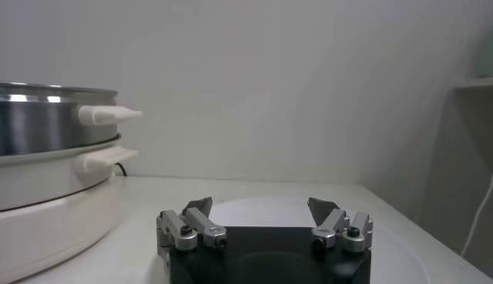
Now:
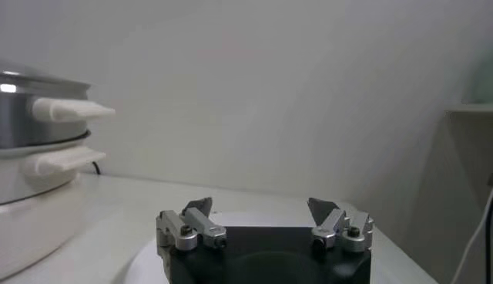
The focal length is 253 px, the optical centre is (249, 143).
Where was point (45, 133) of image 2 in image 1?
[87, 135]
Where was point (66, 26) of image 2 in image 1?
[85, 42]
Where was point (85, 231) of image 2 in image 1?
[123, 222]
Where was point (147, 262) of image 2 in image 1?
hidden
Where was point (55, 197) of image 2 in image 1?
[98, 191]
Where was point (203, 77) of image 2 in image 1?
[214, 77]
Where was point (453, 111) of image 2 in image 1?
[458, 88]
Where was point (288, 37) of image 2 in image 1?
[290, 32]
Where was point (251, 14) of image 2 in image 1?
[254, 13]
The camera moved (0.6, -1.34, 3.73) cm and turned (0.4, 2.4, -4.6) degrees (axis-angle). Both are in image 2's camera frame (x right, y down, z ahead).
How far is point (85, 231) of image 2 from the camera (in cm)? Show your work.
Match in image 1: (123, 222)
Lens distortion: small
Corrected for the turn = (123, 222) rotated by (-0.4, -2.4, 4.6) degrees = (103, 215)
Parallax in x = 103 - 85 = 18 px
Pixels from centre = 103 - 249 = -146 px
Depth = (focal length * move right - pixels from centre * move ahead) / parallax = (253 * 0.6 - (-146) * 3.73) / 18 = (151.8 - (-544.58)) / 18 = 696.38 / 18 = 38.7 cm
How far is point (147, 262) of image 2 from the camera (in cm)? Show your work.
Match in image 1: hidden, so can't triangulate
Estimated depth: about 30.1 cm
